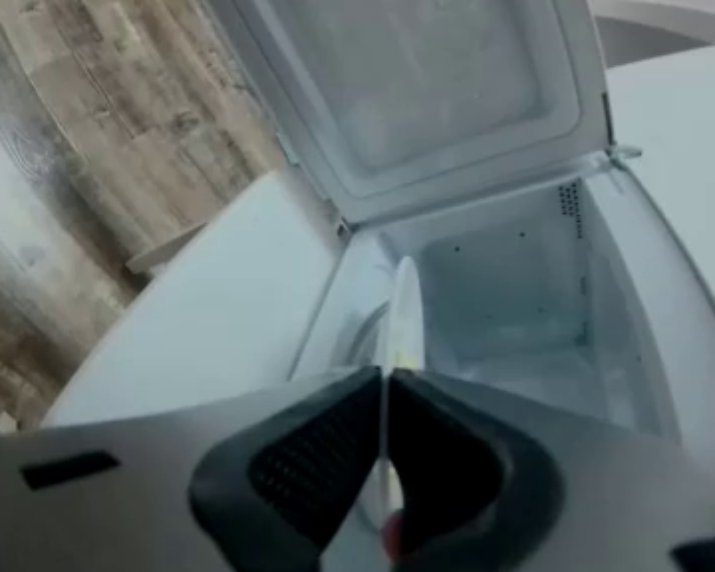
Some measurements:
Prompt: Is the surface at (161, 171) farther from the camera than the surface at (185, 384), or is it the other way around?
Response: the surface at (161, 171)

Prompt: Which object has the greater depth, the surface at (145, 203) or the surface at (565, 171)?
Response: the surface at (145, 203)

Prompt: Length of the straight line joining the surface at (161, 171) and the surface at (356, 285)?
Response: about 0.534 m

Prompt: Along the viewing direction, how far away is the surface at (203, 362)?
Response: about 0.175 m

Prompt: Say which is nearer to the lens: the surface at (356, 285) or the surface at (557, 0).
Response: the surface at (557, 0)

